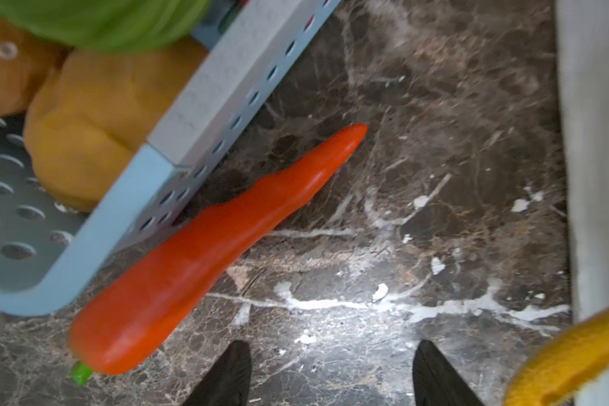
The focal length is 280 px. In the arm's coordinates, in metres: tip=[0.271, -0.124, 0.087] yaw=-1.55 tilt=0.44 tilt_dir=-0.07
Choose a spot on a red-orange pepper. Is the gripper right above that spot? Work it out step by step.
Red-orange pepper: at (213, 248)
Spot straight below the gripper: (321, 285)
Offset right in the image ≈ -0.049 m
Offset up in the image ≈ 0.030 m
Image right, in the arm's axes = (cos(yaw), sin(yaw)) = (cos(-1.55), sin(-1.55)) = (0.021, -1.000)
Image up, in the arm's axes = (-sin(yaw), cos(yaw)) = (1.000, 0.021)
Move = offset right × image right + offset up × image up = -0.049 × (0.021, -1.000) + 0.030 × (1.000, 0.021) = (0.029, 0.050) m
Goal = tip + move = (0.271, -0.124) + (0.029, 0.050) = (0.300, -0.074) m
Length of the move = √(0.029² + 0.050²) = 0.058 m
Lined up (within 0.02 m)? 0.058 ≥ 0.02, so no
